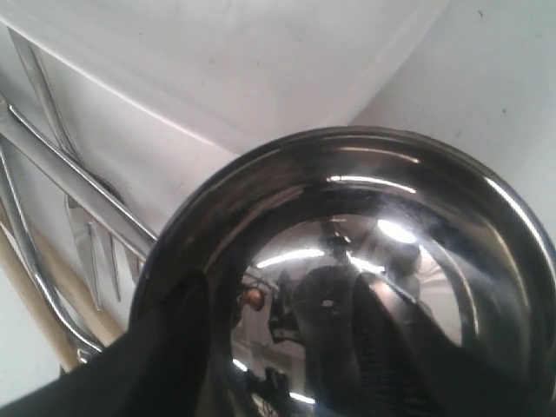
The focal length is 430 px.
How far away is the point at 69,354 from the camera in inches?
6.70

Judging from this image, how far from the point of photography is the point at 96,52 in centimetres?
16.9

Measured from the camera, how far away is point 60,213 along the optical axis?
0.172 m

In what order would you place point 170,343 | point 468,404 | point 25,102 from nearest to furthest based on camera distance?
point 468,404 → point 170,343 → point 25,102

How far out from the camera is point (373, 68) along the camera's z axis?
0.172m

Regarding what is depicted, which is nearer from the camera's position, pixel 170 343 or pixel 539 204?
pixel 170 343

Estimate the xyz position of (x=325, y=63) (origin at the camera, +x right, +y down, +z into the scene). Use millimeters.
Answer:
(19, -50, 171)

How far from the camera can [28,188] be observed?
0.563 feet

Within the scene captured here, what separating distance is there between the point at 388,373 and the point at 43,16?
0.173 metres

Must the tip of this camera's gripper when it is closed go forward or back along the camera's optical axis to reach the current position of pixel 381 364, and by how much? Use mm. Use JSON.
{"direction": "back", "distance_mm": 22}

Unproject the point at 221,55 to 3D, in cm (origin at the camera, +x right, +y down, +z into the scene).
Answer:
(-2.2, -5.3, 17.0)

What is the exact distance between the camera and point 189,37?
0.170m

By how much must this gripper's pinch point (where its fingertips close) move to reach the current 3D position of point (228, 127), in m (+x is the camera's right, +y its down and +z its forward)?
(-0.021, -0.057, 0.052)

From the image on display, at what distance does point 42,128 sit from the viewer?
170 mm

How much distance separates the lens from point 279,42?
0.559ft

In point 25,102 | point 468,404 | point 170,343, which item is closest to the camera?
point 468,404

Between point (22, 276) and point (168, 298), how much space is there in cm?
10.4

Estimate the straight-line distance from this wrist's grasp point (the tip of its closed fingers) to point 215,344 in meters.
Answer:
0.026

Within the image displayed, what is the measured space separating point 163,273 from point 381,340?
5.7 cm

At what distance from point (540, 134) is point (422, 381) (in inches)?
5.62

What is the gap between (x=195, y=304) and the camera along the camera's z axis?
102mm

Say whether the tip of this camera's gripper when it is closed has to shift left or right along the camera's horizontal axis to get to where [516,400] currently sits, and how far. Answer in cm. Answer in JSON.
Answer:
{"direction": "right", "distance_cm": 3.3}

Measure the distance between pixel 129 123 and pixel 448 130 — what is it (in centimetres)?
12.9

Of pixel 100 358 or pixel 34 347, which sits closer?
pixel 100 358

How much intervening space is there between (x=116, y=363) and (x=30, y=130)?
12.9 cm

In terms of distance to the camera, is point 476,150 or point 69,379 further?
point 476,150

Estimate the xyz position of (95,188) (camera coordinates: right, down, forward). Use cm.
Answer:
(-7.2, 0.0, 17.1)
